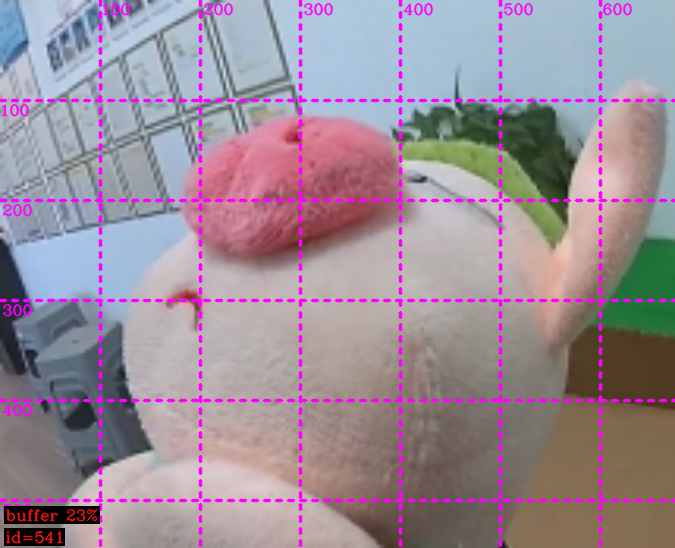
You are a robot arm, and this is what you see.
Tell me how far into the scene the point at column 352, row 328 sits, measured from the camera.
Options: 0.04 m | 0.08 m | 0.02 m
0.08 m
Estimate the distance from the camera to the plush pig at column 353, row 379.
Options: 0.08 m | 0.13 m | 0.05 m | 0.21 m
0.08 m
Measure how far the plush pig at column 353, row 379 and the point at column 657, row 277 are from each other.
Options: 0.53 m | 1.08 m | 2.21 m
1.08 m
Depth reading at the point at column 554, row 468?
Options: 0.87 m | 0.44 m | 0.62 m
0.44 m
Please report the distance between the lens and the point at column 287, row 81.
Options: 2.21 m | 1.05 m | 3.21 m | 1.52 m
1.52 m
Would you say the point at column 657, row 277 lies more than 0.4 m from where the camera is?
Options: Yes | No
Yes
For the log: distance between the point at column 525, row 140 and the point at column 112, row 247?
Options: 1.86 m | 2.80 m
1.86 m
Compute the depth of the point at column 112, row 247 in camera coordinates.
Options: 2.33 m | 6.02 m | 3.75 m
2.33 m
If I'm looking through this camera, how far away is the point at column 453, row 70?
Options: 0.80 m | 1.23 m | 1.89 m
1.23 m
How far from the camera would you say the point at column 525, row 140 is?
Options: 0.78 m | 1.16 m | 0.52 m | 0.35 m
1.16 m
